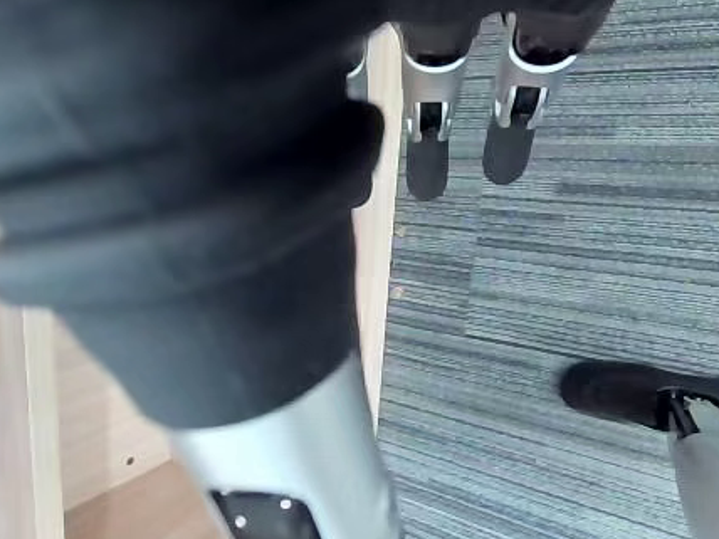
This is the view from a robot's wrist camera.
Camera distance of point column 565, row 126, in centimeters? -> Roughly 57.4cm.
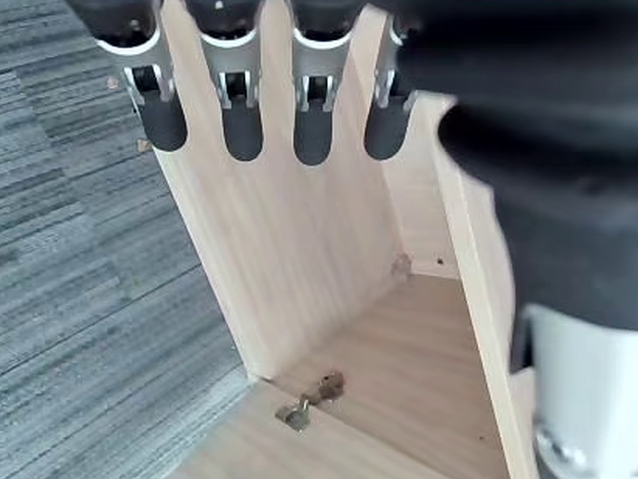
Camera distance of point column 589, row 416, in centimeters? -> Roughly 6.1cm.
